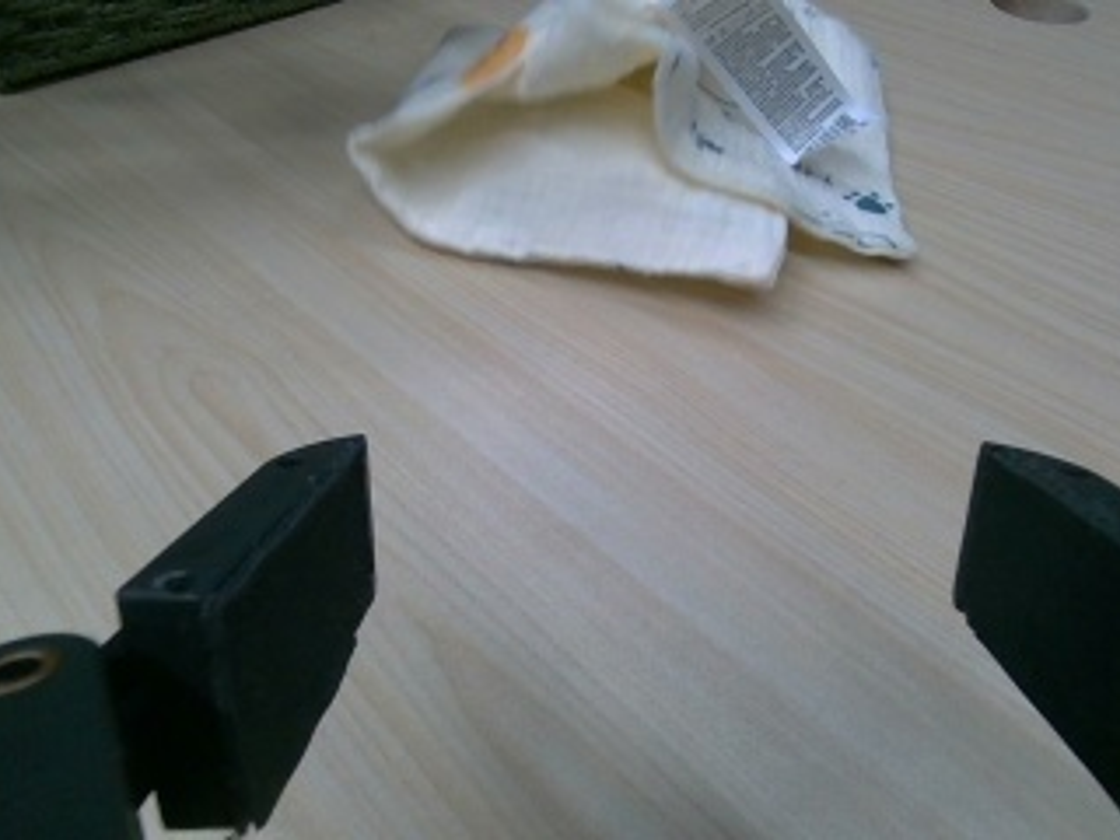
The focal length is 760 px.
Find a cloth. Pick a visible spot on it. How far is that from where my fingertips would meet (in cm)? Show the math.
Where the fingertips would meet: at (650, 463), depth ≈ 11.2 cm
Cloth: at (544, 159), depth ≈ 24.8 cm
Ahead = object depth − fingertip depth = 24.8 − 11.2 = 13.6 cm
Right of the fingertips ≈ -2.4 cm
Down from the fingertips ≈ -9.1 cm
Distance = √(ahead² + right² + down²) = √(13.6² + (-2.4)² + (-9.1)²) = 16.5 cm
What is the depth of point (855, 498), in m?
0.18
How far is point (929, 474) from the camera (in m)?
0.19
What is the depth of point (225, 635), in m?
0.06
